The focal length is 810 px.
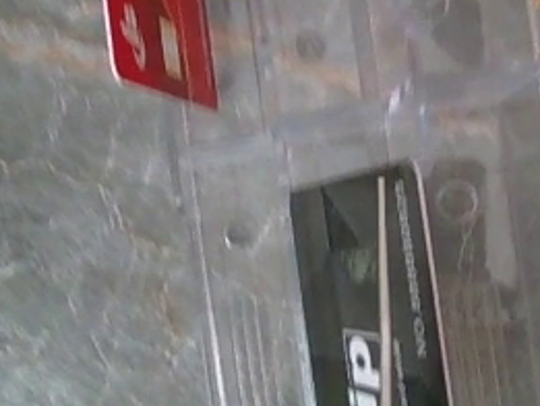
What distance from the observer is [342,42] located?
193 millimetres

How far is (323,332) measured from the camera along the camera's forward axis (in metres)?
0.151

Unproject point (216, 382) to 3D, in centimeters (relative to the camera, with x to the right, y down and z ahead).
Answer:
(-1.2, 4.3, 19.7)

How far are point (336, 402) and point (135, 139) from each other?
0.085m

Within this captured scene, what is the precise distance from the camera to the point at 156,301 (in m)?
0.200

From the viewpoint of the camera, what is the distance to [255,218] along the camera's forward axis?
195mm

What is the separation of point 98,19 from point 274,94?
0.047 meters

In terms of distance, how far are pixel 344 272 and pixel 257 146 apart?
0.192 feet

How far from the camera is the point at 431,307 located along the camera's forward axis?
116 mm

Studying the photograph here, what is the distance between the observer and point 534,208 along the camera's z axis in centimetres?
18.5

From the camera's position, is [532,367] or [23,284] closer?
[532,367]

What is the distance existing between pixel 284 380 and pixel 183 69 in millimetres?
76

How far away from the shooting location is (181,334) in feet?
0.652

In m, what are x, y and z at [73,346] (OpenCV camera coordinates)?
(-0.046, 0.034, 0.203)

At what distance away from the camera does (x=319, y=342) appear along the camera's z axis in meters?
0.153

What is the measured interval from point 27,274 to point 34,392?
2.8cm

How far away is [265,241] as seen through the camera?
19.5 cm

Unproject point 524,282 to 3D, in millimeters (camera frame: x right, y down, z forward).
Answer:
(60, 19, 185)

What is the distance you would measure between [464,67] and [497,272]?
0.049m
